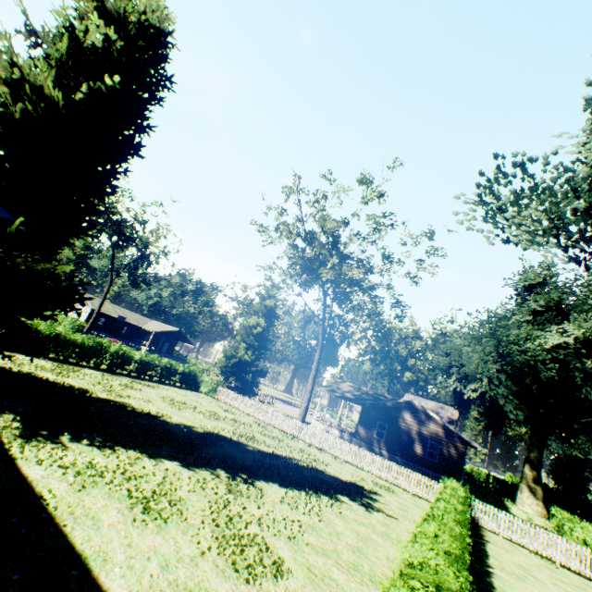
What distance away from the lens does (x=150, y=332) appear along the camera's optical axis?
62.5 m

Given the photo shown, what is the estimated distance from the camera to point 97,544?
5.59 meters

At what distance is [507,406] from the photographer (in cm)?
2859

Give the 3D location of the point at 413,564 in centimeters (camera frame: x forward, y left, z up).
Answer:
(566, -224, -514)

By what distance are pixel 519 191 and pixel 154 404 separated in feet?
72.1

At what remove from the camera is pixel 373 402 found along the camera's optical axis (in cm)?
3209

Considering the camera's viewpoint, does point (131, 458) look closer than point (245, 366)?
Yes

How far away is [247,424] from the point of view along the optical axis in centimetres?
2306

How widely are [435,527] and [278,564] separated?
3954 millimetres

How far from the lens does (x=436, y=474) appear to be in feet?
88.6

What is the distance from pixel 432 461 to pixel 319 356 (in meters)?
14.2

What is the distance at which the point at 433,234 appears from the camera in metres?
23.9

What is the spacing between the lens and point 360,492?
1572cm

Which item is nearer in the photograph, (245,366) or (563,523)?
(563,523)

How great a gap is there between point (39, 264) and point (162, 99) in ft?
35.5

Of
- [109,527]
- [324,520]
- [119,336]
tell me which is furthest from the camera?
[119,336]

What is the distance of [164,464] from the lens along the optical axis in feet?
33.4

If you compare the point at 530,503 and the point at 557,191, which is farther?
the point at 530,503

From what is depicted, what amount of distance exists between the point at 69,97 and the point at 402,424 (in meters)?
34.3

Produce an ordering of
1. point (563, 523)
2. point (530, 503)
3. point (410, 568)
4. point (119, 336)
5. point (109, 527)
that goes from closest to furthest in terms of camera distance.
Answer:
point (410, 568), point (109, 527), point (563, 523), point (530, 503), point (119, 336)

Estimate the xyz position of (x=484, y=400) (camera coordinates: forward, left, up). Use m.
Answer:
(31.55, -20.06, -11.19)

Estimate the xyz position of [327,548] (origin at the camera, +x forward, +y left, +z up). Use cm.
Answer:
(857, -92, -732)

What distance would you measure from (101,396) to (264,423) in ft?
47.5
